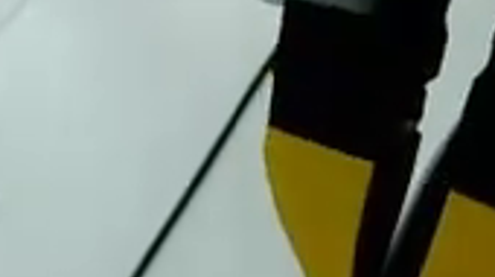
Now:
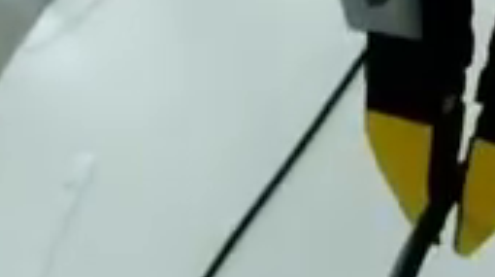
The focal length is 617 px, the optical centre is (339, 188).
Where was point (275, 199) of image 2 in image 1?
[174, 234]
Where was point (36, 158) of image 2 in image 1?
out of view
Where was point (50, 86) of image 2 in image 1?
out of view
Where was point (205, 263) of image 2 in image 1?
out of view
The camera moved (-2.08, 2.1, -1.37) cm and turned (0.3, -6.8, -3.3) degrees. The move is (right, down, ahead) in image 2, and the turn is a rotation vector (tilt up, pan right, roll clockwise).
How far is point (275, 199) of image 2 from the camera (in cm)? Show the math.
Match in image 1: (174, 234)
Lens distortion: small
Corrected for the turn = (174, 234) rotated by (-0.3, 6.8, 3.3) degrees = (248, 229)
Shift in y = 229 − 199 = 30 px
Pixels from centre = 229 − 188 = 41 px
Depth = (focal length × move down − pixels from centre × move ahead) ÷ shift = (617 × 2.1 − 41 × (-1.37)) ÷ 30 = (1295.7 − (-56.17)) ÷ 30 = 1351.87 ÷ 30 = 45.1 cm
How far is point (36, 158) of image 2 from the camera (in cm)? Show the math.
Match in image 1: out of view, so can't triangulate
Estimated depth ≈ 75.2 cm
